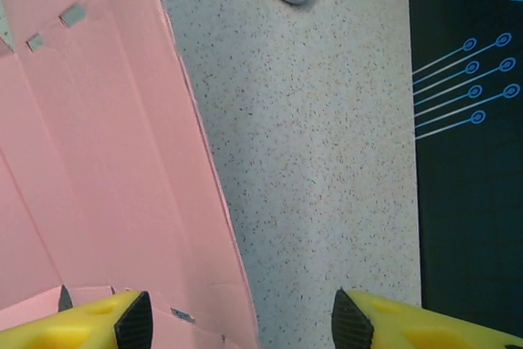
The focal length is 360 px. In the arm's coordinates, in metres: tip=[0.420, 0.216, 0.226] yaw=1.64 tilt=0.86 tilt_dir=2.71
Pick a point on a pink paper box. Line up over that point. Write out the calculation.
Pink paper box: pixel (83, 186)
Going straight down, the gripper lands at: (105, 287)
Offset right in the image ≈ -0.031 m
Offset up in the image ≈ 0.056 m
Image right, in the arm's axes = (cos(yaw), sin(yaw)) = (cos(1.64), sin(1.64)) = (-0.069, 0.998)
Image up, in the arm's axes = (-sin(yaw), cos(yaw)) = (-0.998, -0.069)
Move = offset right × image right + offset up × image up = -0.031 × (-0.069, 0.998) + 0.056 × (-0.998, -0.069) = (-0.054, -0.035) m
New position = tip + move = (0.420, 0.216) + (-0.054, -0.035) = (0.366, 0.181) m
Distance to move = √((-0.054)² + (-0.035)²) = 0.064 m
Already lined up (within 0.02 m)? 0.064 ≥ 0.02, so no
